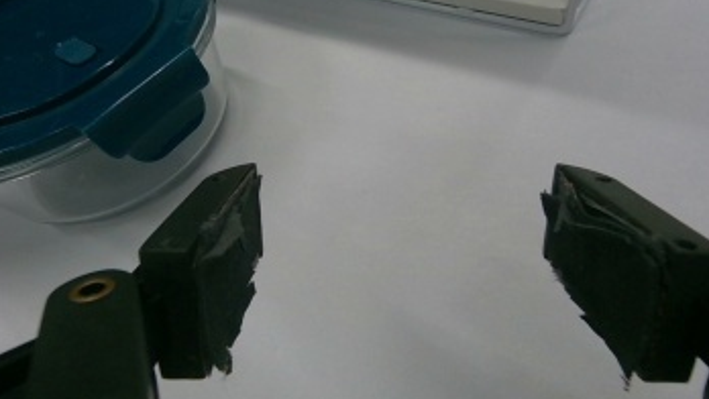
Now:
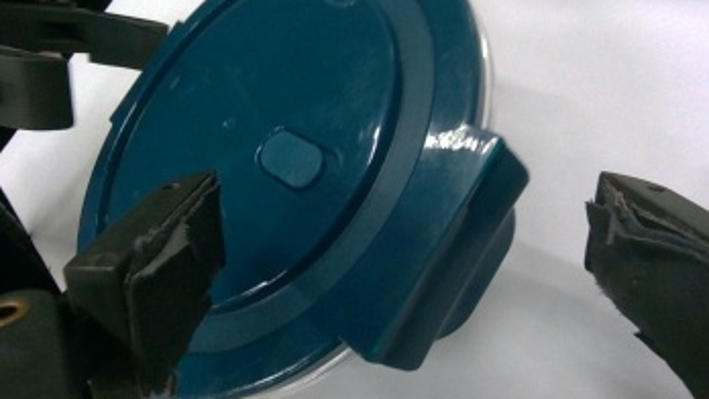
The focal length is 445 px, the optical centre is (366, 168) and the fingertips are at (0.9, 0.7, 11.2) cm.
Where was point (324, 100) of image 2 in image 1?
[109, 26]
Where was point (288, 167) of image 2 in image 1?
[71, 55]
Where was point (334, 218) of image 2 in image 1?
[90, 77]
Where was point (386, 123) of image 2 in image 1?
[140, 38]
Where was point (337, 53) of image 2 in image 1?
[125, 7]
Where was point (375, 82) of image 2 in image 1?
[142, 20]
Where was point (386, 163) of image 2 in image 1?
[133, 57]
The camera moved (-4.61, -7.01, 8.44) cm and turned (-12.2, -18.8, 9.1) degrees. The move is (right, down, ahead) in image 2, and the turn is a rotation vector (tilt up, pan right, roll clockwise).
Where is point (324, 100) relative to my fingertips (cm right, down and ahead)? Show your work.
Match in image 1: (109, 26)
Lens distortion: small
With the camera's turn undone = (109, 26) rotated by (12.2, 18.8, -9.1) degrees = (241, -30)
Shift in y = -30 − 100 = -130 px
Pixels from centre = -30 − 168 = -198 px
Depth = (focal length × move down − pixels from centre × move ahead) ÷ shift = (445 × (-7.01) − (-198) × 8.44) ÷ (-130) = (-3119.45 − (-1671.12)) ÷ (-130) = -1448.33 ÷ (-130) = 11.1 cm
Right of the camera = (x − centre x) × depth ÷ focal length = (324 − 366) × 11.1 ÷ 445 = -1.0 cm
Down from the camera = (y − centre y) × depth ÷ focal length = (100 − 168) × 11.1 ÷ 445 = -1.7 cm
Offset = (right, down, depth) − fingertips = (-1.0, -1.7, 11.1) − (0.9, 0.7, 11.2) = (-1.9, -2.4, -0.1) cm
If I closed now, would that point be between the fingertips? no
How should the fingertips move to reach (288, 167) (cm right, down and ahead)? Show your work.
Match in image 1: (71, 55)
Lens distortion: small
With the camera's turn undone = (71, 55) rotated by (12.2, 18.8, -9.1) degrees = (218, 7)
Shift in y = 7 − 167 = -160 px
Pixels from centre = 7 − 168 = -161 px
Depth = (focal length × move down − pixels from centre × move ahead) ÷ shift = (445 × (-7.01) − (-161) × 8.44) ÷ (-160) = (-3119.45 − (-1358.84)) ÷ (-160) = -1760.61 ÷ (-160) = 11.0 cm
Right of the camera = (x − centre x) × depth ÷ focal length = (288 − 366) × 11.0 ÷ 445 = -1.9 cm
Down from the camera = (y − centre y) × depth ÷ focal length = (167 − 168) × 11.0 ÷ 445 = 0.0 cm
Offset = (right, down, depth) − fingertips = (-1.9, 0.0, 11.0) − (0.9, 0.7, 11.2) = (-2.8, -0.7, -0.2) cm
If I closed now, would that point be between the fingertips? maybe
